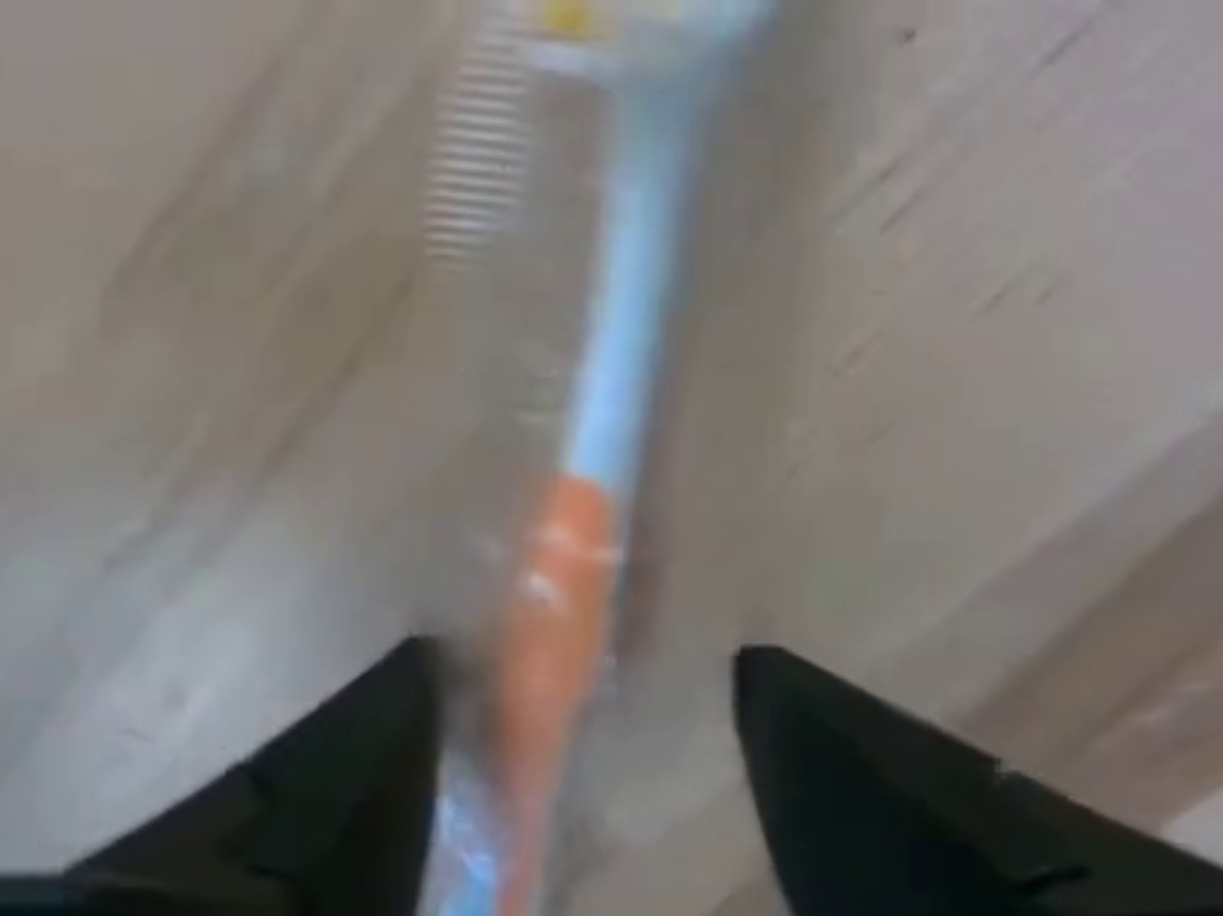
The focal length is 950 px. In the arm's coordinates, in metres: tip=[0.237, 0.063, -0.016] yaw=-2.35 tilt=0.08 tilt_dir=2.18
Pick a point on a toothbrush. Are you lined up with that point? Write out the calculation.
Toothbrush: pixel (653, 45)
Going straight down, the gripper lands at: (599, 699)
Error right in the image ~ 0.000 m
Error up in the image ~ 0.066 m
Image right, in the arm's axes = (cos(yaw), sin(yaw)) = (cos(-2.35), sin(-2.35)) = (-0.703, -0.711)
Image up, in the arm's axes = (-sin(yaw), cos(yaw)) = (0.711, -0.703)
Move = error right * image right + error up * image up = 0.000 * (-0.703, -0.711) + 0.066 * (0.711, -0.703) = (0.047, -0.046) m
New position = tip + move = (0.237, 0.063) + (0.047, -0.046) = (0.284, 0.017) m
Length of the move = sqrt(0.047**2 + (-0.046)**2) = 0.066 m
Lined up (within 0.02 m)? 0.066 >= 0.02, so no
